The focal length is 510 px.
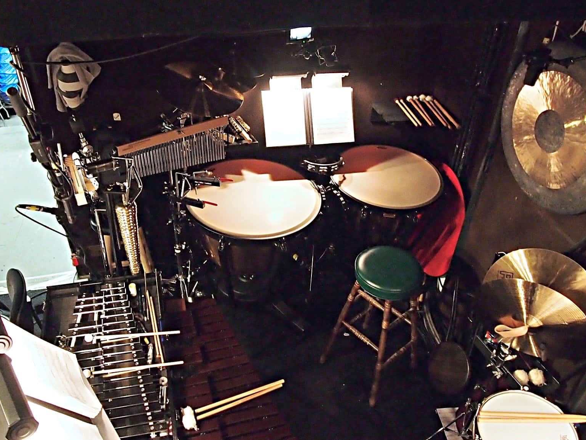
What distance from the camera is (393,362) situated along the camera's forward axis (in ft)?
12.5

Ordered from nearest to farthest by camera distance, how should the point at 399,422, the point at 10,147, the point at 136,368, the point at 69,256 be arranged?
the point at 136,368, the point at 399,422, the point at 69,256, the point at 10,147

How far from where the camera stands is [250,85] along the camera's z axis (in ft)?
10.2

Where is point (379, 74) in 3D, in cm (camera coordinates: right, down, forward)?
(64, -109, 387)

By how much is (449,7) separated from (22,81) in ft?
8.63

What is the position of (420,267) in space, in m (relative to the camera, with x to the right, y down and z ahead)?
(0.82, 0.30, 3.31)

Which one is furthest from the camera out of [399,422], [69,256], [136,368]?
[69,256]

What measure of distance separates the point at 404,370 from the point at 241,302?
1378 millimetres

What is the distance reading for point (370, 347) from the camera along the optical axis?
12.4ft

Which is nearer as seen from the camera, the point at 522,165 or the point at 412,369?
the point at 522,165

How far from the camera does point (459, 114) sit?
12.7 feet

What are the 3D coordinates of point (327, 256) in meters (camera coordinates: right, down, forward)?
(0.28, 0.29, 4.14)

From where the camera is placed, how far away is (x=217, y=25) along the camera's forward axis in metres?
1.30

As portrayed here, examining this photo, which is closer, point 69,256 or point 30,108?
point 30,108

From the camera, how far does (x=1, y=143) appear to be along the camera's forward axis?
667cm

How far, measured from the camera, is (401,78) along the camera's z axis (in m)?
3.94

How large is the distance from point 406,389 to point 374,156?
1719mm

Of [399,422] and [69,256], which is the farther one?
[69,256]

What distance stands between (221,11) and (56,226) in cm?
451

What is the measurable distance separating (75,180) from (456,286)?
8.96 ft

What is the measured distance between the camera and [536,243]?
10.4 feet

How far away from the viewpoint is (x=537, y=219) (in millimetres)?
3142

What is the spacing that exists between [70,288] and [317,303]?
1.99m
